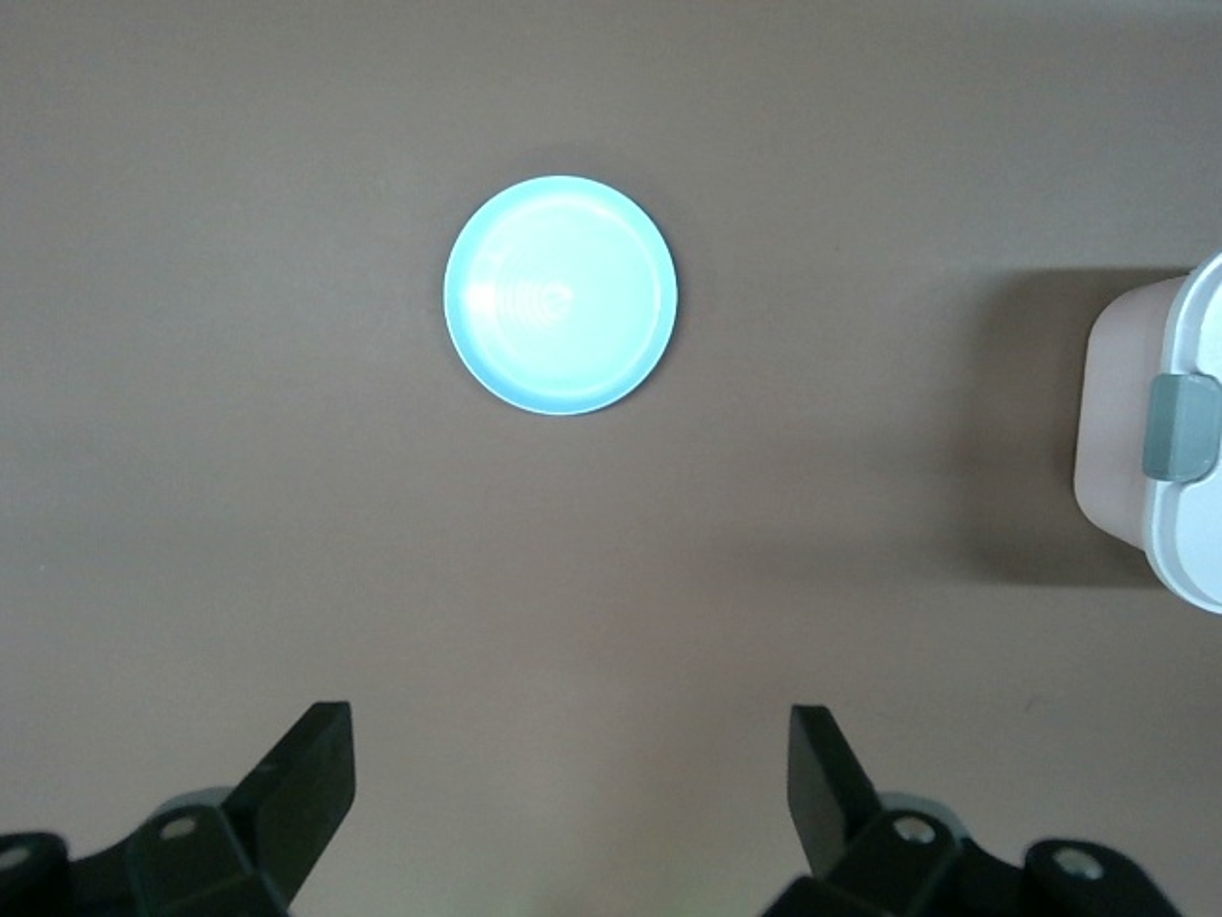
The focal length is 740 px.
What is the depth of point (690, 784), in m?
0.657
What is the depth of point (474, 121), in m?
0.582
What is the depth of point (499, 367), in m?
0.603
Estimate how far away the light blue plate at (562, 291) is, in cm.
57.8
